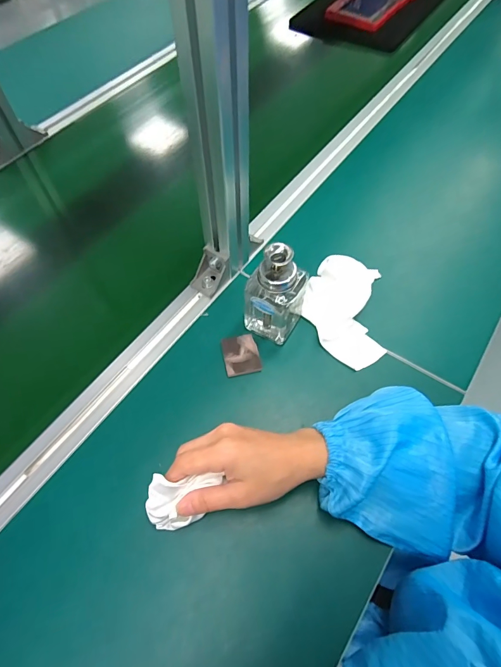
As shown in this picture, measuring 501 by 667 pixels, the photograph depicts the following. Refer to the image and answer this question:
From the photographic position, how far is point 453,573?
28.5 cm

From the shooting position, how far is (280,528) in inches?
12.98

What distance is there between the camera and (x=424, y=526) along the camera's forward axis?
0.996 ft

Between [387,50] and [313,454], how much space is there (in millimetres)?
863

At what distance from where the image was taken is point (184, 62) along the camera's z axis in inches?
11.73

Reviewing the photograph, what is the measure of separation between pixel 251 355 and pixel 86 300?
59.8cm

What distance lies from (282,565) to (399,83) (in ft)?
2.633

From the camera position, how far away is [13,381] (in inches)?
30.42

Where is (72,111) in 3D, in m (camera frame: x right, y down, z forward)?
(-0.305, -0.378, 0.649)

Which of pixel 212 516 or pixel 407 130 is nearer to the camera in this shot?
pixel 212 516

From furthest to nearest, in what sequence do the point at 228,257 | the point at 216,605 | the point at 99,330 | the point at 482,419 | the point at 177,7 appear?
the point at 99,330
the point at 228,257
the point at 482,419
the point at 216,605
the point at 177,7

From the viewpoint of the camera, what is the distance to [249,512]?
335 millimetres

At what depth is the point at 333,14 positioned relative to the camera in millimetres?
820

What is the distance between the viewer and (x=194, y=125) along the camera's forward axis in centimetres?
33.3

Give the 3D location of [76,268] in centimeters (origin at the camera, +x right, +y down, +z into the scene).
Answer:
(-38.4, -14.1, 81.6)

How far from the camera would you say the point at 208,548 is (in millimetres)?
320

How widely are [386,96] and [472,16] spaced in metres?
0.374

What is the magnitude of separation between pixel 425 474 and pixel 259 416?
0.162 metres

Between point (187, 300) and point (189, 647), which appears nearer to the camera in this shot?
point (189, 647)

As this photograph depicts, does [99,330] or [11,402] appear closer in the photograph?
[11,402]

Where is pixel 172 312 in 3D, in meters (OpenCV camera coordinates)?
(-0.096, -0.025, 0.455)

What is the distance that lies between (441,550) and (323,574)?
0.101 metres

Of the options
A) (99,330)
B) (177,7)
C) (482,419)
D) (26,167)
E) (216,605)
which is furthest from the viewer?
(99,330)
